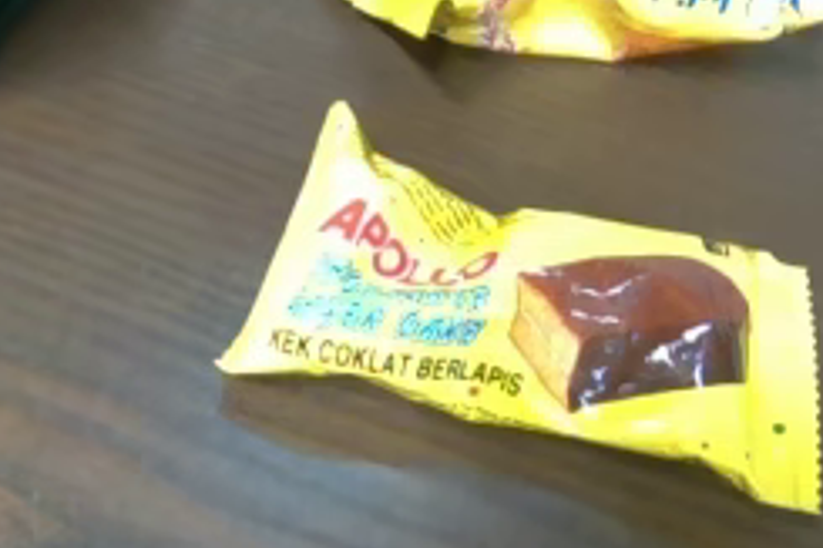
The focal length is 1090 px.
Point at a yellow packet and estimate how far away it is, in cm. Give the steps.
Location: (596, 331)
Edge pixels: (283, 239), (813, 366)
Span in pixels = sqrt((813 - 283)**2 + (366 - 239)**2) = 545 px
Actual span ~ 10.2 cm
Depth = focal length * actual span / span in pixels = 1090 * 10.2 / 545 = 20.4 cm
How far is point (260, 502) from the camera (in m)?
0.197
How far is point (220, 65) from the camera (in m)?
0.246
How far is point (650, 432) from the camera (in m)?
0.198
